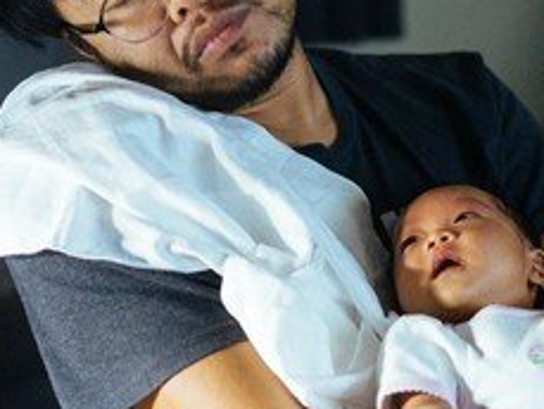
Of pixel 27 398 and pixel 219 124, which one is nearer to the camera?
pixel 219 124

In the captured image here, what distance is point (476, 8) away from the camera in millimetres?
3801

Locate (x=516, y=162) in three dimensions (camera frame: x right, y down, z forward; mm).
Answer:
(229, -39, 1552)

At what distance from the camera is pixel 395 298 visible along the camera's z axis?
1.37 meters

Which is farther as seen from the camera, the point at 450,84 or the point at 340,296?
the point at 450,84

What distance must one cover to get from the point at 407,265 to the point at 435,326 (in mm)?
91

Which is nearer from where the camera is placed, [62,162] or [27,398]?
[62,162]

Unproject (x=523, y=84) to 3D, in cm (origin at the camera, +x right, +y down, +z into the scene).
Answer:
(61, -29, 398)

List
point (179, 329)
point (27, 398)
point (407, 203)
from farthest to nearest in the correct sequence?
1. point (27, 398)
2. point (407, 203)
3. point (179, 329)

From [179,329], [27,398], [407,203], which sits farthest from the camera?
[27,398]

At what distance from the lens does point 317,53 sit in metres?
1.59

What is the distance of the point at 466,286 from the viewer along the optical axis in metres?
1.28

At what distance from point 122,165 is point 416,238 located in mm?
238

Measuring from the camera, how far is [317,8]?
10.2 feet

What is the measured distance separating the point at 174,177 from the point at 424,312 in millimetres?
222

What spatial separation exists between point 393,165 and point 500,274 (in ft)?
0.71

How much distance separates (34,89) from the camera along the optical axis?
1.37 metres

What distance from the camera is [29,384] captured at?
183 centimetres

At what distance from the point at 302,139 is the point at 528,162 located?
235mm

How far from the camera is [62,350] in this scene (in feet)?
4.18

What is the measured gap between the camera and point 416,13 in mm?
3625

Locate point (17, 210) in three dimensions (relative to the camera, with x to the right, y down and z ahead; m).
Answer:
(-0.19, 0.00, 1.27)

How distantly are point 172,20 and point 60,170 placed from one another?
180 millimetres
